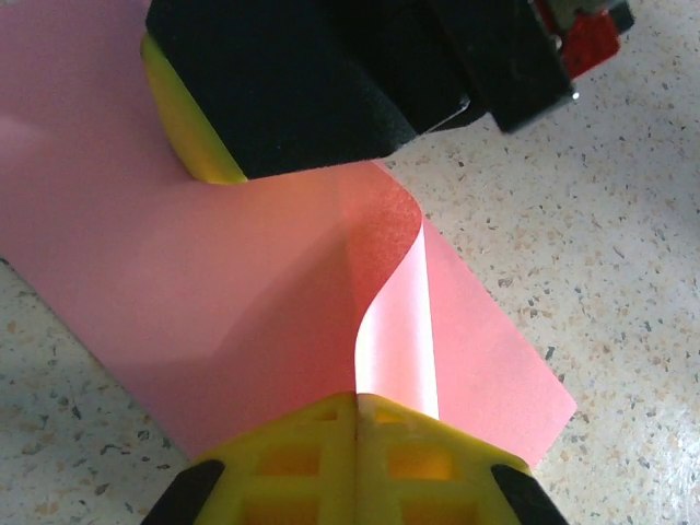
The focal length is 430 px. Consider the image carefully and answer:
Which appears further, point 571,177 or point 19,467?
point 571,177

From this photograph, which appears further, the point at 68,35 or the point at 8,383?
the point at 68,35

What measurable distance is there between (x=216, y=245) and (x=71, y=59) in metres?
0.066

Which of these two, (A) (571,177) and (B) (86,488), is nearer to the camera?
(B) (86,488)

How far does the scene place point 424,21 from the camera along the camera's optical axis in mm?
71

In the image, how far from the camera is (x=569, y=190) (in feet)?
0.541

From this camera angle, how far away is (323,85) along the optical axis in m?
0.076

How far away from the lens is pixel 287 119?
8.2cm

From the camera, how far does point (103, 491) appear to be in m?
0.099

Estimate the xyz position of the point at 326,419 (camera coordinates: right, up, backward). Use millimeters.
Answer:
(-4, -30, -81)

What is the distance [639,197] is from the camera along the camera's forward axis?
17.6 centimetres

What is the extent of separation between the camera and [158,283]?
0.113 m

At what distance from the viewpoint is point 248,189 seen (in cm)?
12.6

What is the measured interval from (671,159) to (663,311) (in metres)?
0.072

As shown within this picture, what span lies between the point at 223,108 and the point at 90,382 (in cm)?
7.3

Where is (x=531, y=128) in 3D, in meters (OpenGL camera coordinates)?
(0.071, 0.052, -0.166)

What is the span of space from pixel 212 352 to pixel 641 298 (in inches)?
6.24
